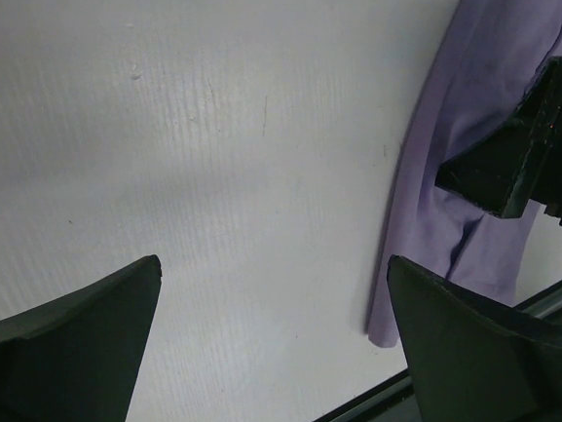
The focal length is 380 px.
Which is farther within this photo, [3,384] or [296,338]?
[296,338]

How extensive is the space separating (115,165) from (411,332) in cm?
16.3

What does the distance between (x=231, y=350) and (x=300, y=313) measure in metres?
0.060

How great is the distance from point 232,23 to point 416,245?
225 mm

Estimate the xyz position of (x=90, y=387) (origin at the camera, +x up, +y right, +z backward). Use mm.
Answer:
(-44, -47, -93)

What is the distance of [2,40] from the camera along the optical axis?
16.3 cm

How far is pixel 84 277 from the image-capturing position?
0.207m

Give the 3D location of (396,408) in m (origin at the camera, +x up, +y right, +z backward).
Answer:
(-0.209, 0.122, -0.399)

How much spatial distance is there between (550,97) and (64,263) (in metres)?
0.297

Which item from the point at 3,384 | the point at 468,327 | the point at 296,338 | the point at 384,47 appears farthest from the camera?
the point at 296,338

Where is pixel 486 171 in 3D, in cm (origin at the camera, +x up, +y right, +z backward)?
(2.8, 14.6, -27.5)

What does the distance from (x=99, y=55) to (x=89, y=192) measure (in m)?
0.068

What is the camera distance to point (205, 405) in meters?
0.273

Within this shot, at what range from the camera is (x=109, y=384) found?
104 mm

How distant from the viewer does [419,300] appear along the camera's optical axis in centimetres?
11.8

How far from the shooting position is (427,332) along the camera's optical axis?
112 millimetres

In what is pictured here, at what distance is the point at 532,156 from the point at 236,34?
7.84 inches

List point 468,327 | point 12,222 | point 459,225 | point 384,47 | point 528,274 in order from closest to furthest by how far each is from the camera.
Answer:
point 468,327 → point 12,222 → point 384,47 → point 459,225 → point 528,274

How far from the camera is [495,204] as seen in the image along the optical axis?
26.6cm

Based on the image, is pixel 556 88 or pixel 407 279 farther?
pixel 556 88

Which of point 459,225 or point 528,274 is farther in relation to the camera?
point 528,274

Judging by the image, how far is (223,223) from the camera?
24.0 centimetres

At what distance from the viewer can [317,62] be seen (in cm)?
24.3
